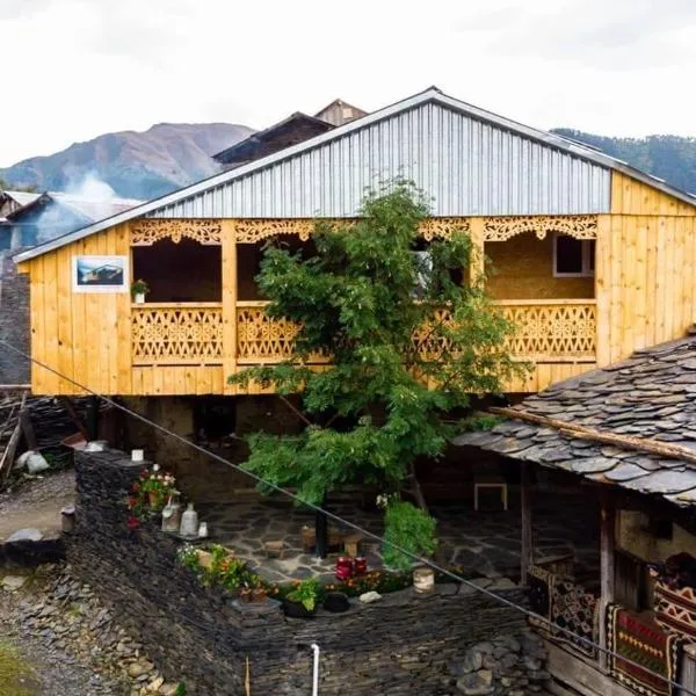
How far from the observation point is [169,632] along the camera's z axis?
12047 mm

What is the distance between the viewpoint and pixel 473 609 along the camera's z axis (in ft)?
35.2

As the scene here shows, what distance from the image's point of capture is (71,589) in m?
14.4

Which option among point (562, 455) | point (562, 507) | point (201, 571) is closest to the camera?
point (562, 455)

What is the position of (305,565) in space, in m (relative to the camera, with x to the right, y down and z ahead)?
(-0.66, 3.39, 11.83)

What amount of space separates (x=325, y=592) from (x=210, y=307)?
4918 millimetres

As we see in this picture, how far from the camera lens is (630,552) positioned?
10195 millimetres

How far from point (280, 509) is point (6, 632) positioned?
17.0 ft

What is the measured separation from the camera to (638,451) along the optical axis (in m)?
8.68

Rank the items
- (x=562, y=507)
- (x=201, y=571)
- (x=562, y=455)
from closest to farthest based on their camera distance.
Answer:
1. (x=562, y=455)
2. (x=201, y=571)
3. (x=562, y=507)

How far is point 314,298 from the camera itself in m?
10.6

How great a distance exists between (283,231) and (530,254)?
512 centimetres

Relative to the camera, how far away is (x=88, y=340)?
40.9 feet

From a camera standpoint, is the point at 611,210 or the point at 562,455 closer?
the point at 562,455

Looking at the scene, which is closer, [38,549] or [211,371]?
[211,371]

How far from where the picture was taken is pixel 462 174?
12367mm

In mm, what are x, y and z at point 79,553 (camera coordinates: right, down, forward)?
(-5170, 3964, 14617)

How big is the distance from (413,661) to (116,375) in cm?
642

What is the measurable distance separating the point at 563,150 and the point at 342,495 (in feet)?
25.4

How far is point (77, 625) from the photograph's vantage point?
13.5 meters

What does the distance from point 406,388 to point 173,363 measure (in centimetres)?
431

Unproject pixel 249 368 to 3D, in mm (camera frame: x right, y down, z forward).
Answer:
(-1545, 320, 11969)

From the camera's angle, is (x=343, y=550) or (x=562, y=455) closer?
(x=562, y=455)
